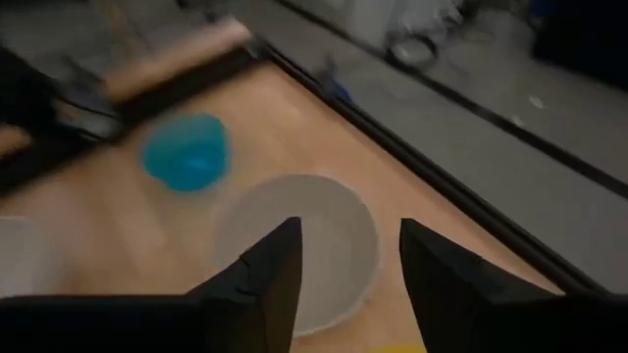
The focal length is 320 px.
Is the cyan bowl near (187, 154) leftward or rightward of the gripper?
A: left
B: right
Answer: A
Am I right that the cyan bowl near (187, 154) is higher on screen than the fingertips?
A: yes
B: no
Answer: A
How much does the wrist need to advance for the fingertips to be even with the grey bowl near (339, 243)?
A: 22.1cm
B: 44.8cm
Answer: A
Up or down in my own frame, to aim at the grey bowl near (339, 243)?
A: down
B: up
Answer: A
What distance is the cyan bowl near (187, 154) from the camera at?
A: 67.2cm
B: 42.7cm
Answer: B
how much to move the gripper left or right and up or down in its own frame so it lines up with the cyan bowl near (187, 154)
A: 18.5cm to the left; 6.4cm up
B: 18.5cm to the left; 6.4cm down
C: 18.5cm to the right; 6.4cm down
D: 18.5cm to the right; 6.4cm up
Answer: B
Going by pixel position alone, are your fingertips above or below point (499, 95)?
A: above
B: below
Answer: B
